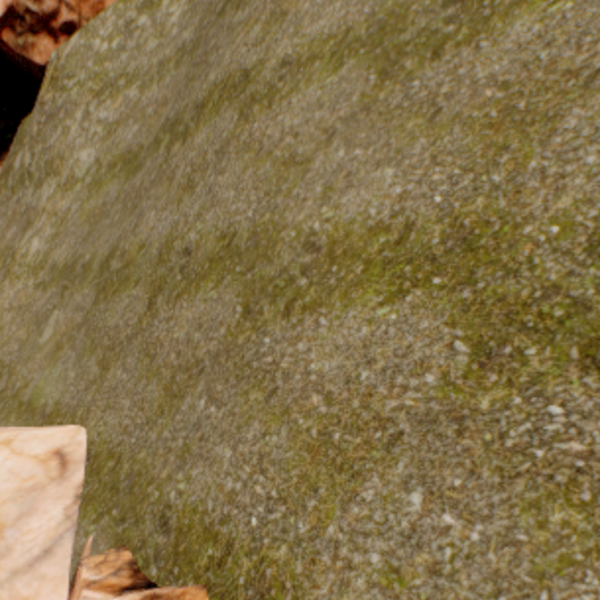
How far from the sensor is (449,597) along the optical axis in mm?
3437

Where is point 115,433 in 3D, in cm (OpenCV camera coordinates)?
(-243, 176, 785)

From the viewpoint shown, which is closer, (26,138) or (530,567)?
(530,567)

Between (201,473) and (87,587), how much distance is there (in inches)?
58.3

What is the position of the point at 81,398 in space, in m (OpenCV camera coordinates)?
(-3.52, 1.59, 9.66)

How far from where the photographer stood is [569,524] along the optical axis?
3.29 metres

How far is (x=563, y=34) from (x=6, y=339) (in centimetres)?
1454

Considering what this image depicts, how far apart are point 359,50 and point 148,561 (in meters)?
6.58

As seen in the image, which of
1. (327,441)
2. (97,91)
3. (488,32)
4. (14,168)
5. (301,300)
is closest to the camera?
(327,441)

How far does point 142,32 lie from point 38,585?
1838 cm

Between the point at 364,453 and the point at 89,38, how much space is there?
22296mm

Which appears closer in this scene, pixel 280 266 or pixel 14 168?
pixel 280 266

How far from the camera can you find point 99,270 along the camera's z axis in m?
12.7

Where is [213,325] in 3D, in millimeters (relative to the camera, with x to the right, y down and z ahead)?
(-1018, 327, 7233)

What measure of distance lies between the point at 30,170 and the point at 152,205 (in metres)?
13.8

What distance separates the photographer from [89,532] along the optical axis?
6.85 metres

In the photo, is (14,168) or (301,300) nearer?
(301,300)

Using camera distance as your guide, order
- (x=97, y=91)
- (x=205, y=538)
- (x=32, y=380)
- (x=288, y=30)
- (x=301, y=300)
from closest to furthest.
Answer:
1. (x=205, y=538)
2. (x=301, y=300)
3. (x=288, y=30)
4. (x=32, y=380)
5. (x=97, y=91)

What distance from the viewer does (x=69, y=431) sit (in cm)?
877

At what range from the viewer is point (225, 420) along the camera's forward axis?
5.88m

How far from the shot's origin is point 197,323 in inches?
300

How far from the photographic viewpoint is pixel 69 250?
16045 mm

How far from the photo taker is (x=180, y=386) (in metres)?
7.05
